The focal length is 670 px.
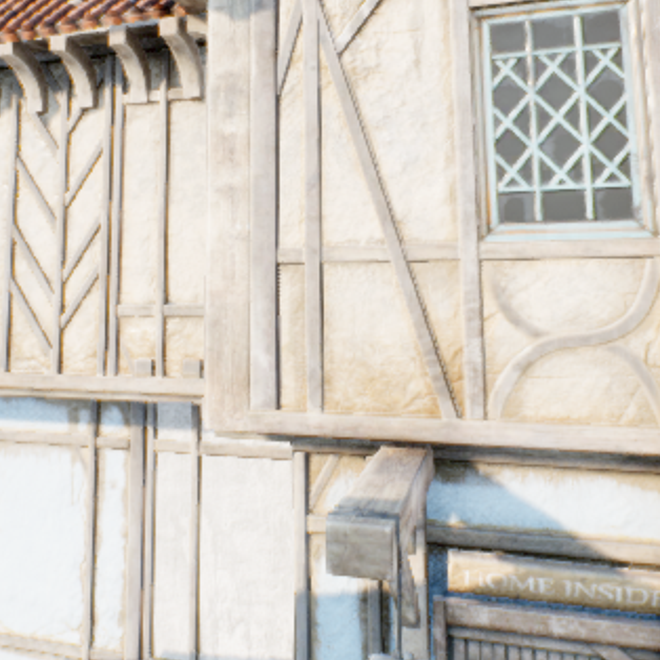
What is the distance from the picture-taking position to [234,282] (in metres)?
4.11

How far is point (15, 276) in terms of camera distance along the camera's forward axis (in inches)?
231

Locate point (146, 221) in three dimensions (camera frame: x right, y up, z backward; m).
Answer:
(-1.55, 0.93, -5.51)

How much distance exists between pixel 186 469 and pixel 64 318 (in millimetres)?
1700

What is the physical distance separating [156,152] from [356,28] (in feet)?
7.72

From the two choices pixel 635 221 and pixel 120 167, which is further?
pixel 120 167

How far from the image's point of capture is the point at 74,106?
5612 millimetres

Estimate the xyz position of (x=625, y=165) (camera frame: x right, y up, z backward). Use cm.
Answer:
(156, 89, -352)

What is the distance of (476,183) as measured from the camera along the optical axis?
3.68 metres

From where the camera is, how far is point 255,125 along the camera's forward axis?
13.0 ft

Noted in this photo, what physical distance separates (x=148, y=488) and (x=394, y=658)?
13.0ft

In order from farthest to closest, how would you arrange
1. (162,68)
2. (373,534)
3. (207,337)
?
1. (162,68)
2. (207,337)
3. (373,534)

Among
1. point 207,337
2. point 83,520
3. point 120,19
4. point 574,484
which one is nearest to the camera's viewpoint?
point 574,484

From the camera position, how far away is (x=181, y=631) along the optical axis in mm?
6310

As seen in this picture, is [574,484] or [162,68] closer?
[574,484]

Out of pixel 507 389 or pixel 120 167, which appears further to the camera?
pixel 120 167

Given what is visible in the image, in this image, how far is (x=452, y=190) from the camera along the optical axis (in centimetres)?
375

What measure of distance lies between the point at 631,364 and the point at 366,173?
1720 mm

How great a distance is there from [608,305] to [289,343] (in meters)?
1.77

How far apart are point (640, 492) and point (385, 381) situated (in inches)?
56.3

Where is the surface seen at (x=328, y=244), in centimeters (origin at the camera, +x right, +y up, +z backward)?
(-1, 53, -395)

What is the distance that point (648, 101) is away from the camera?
136 inches

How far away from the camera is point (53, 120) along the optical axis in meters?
5.68
